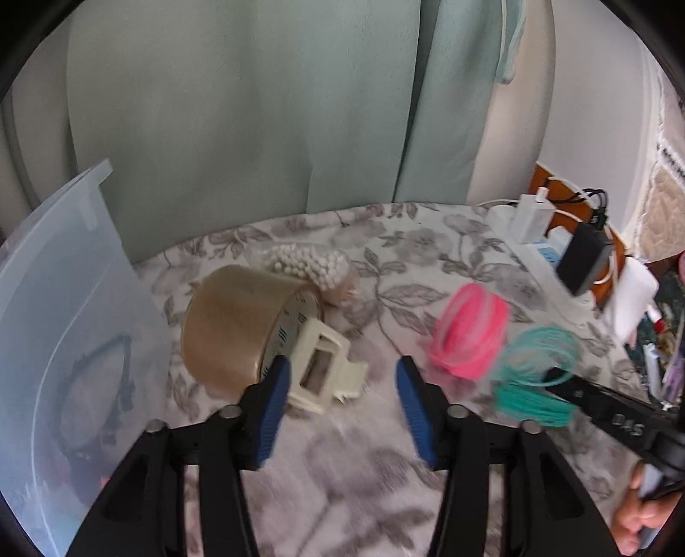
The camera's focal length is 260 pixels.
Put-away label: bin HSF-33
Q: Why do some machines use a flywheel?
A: It stores rotational energy and smooths out changes in speed.
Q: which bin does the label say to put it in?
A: HSF-33
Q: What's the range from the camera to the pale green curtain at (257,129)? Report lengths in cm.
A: Roughly 20.8 cm.
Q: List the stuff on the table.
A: A roll of brown tape, a cream plastic part, a bag of small white beads, pink and teal coils, a translucent bin, and a power strip with chargers.
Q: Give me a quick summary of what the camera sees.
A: A two-jawed gripper is over a table with a floral cover, facing a roll of tape, a cream plastic part and some coloured coils, with a curtain behind.
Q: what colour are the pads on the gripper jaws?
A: Blue
